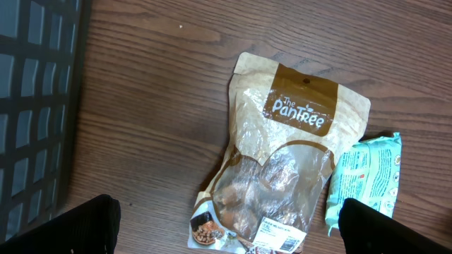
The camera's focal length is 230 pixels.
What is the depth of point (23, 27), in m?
0.145
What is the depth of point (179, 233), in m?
0.283
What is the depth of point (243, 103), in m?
0.237
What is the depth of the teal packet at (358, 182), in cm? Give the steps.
Actual size ≈ 7.6 cm
Opposite edges: (331, 180), (397, 187)
Apparent size = √((397 − 331)² + (187 − 180)²) = 66 px
Depth = focal length × actual size / apparent size = 230 × 7.6 / 66 = 26.5 cm
